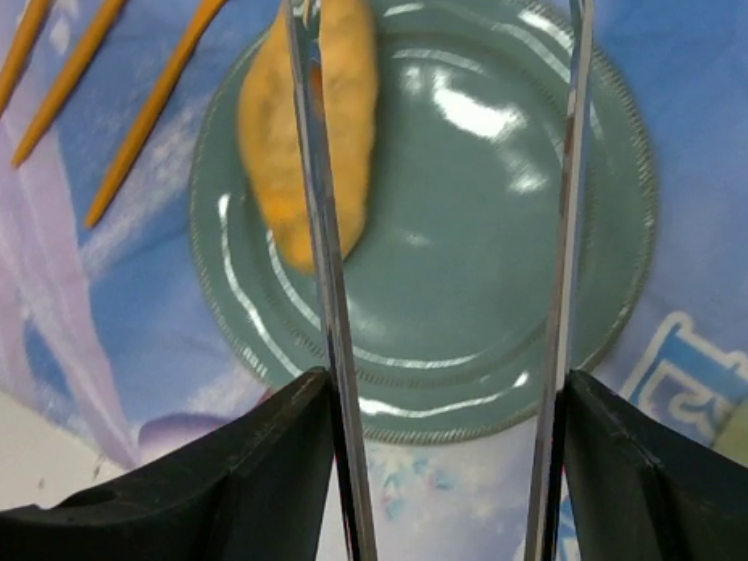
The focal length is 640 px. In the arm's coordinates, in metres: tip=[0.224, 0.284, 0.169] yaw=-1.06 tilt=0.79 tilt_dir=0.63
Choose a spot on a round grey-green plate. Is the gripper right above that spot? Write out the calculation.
Round grey-green plate: at (448, 271)
Spot straight below the gripper: (491, 311)
Error right in the image ≈ -0.020 m
Error up in the image ≈ 0.019 m
Image right, in the arm's axes = (cos(yaw), sin(yaw)) = (cos(-1.06), sin(-1.06)) = (0.489, -0.872)
Image up, in the arm's axes = (-sin(yaw), cos(yaw)) = (0.872, 0.489)
Move = error right * image right + error up * image up = -0.020 * (0.489, -0.872) + 0.019 * (0.872, 0.489) = (0.007, 0.027) m
Target = tip + move = (0.224, 0.284) + (0.007, 0.027) = (0.231, 0.311) m
Distance to move = sqrt(0.007^2 + 0.027^2) = 0.028 m
Lined up (within 0.02 m)? 0.028 >= 0.02, so no
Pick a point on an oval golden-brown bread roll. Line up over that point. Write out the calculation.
Oval golden-brown bread roll: at (266, 124)
Spot straight below the gripper: (491, 311)
Error right in the image ≈ -0.093 m
Error up in the image ≈ 0.084 m
Image right, in the arm's axes = (cos(yaw), sin(yaw)) = (cos(-1.06), sin(-1.06)) = (0.489, -0.872)
Image up, in the arm's axes = (-sin(yaw), cos(yaw)) = (0.872, 0.489)
Move = error right * image right + error up * image up = -0.093 * (0.489, -0.872) + 0.084 * (0.872, 0.489) = (0.028, 0.122) m
Target = tip + move = (0.224, 0.284) + (0.028, 0.122) = (0.252, 0.406) m
Distance to move = sqrt(0.028^2 + 0.122^2) = 0.125 m
Lined up before the move (within 0.02 m)? 0.125 >= 0.02, so no
